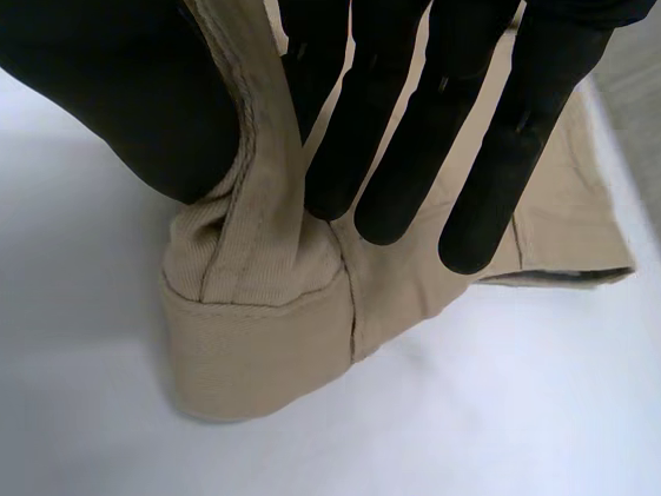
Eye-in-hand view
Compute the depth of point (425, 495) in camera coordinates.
18.6 cm
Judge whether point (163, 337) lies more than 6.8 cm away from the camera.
Yes
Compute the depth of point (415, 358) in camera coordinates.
20.9 cm
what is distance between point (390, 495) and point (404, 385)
4.4 cm
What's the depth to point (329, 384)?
17.7 cm
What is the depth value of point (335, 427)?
17.0 cm
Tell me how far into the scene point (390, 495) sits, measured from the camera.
17.5 cm
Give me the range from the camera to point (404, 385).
19.9 cm
